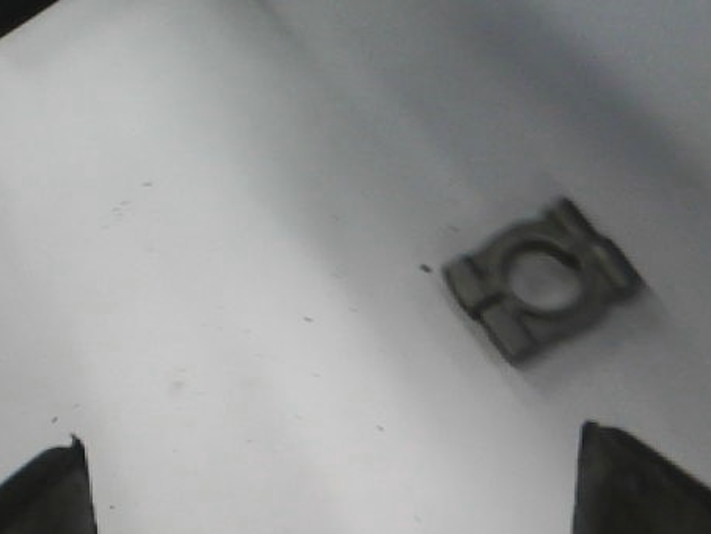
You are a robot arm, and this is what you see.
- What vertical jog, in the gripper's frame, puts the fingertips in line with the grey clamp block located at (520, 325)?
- down: 3.4 cm
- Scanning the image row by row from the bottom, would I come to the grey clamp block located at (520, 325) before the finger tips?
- no
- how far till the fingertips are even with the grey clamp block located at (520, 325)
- 14.3 cm
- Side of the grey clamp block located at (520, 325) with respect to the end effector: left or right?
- right
